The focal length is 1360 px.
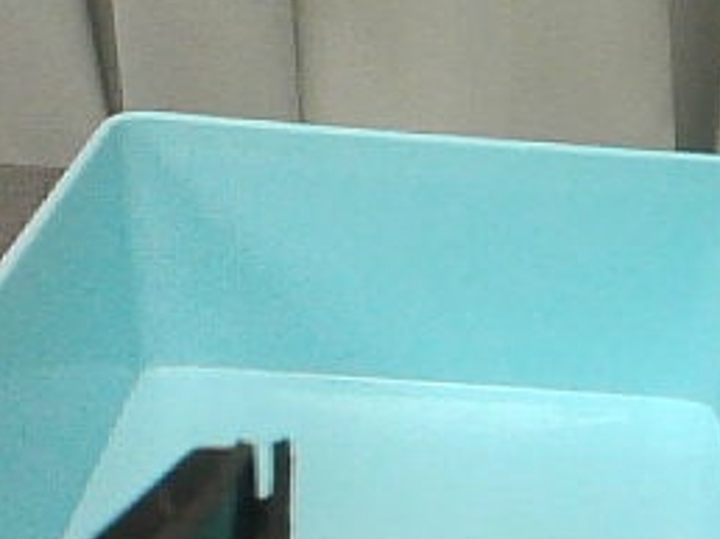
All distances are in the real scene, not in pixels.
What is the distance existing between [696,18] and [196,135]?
28.7 centimetres

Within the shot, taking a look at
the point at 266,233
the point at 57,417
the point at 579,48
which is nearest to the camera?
the point at 57,417

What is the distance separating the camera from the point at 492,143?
0.478 meters

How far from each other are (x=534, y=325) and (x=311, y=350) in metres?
0.085

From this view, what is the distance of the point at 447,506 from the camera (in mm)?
462

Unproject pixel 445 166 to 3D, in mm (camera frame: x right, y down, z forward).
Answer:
(30, -36, 483)

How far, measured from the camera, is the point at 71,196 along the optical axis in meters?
0.434

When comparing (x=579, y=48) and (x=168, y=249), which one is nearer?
(x=168, y=249)

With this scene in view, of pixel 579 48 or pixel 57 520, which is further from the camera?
pixel 579 48

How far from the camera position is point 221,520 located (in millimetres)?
107

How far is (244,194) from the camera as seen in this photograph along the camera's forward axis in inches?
19.50

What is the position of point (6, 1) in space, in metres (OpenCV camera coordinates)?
(-0.160, -0.124, 0.652)

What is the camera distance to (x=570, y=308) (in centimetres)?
50.5

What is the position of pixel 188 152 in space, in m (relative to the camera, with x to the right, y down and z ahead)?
(-0.059, -0.041, 0.490)

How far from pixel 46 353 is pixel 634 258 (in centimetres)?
20.6

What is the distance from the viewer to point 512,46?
649 mm

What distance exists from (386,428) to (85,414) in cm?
10.6

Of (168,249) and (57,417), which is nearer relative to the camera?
(57,417)

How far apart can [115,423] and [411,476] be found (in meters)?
0.104

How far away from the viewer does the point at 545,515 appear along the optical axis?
45.8 centimetres

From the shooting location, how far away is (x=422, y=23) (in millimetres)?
667

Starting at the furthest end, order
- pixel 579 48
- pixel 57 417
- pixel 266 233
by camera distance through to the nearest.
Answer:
pixel 579 48
pixel 266 233
pixel 57 417
